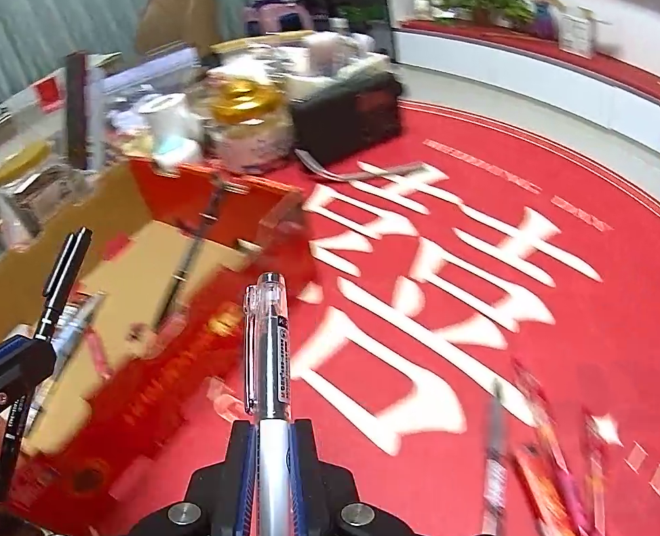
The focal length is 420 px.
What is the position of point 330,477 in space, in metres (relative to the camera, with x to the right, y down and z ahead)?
(0.001, 0.049, 0.091)

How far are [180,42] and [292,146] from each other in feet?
4.56

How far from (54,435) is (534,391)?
0.37 metres

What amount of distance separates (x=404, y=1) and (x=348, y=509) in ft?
7.46

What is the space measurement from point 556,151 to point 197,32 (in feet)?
4.96

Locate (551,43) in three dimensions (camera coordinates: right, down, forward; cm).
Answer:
(97.2, -98.2, 142.8)

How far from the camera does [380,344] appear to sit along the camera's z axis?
30.1cm

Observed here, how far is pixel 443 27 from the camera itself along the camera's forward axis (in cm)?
166.9

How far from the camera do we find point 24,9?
1.39 metres

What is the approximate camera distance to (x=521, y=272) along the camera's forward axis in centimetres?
33.7

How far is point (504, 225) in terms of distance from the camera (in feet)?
1.27

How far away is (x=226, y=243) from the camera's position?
1.324ft

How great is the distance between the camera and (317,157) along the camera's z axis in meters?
0.48

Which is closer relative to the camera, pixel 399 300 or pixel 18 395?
pixel 18 395

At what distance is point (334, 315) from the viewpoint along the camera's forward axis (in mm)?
328

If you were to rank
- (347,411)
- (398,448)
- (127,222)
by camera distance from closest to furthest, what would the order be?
(398,448) < (347,411) < (127,222)

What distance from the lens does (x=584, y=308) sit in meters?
0.30

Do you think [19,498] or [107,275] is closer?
[19,498]

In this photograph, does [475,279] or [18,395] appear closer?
[18,395]

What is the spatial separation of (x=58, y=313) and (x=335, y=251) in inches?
10.16

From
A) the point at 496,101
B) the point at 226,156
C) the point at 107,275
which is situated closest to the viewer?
the point at 107,275

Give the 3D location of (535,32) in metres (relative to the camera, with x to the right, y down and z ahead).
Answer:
(0.945, -1.075, 1.500)

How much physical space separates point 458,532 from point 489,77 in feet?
6.13
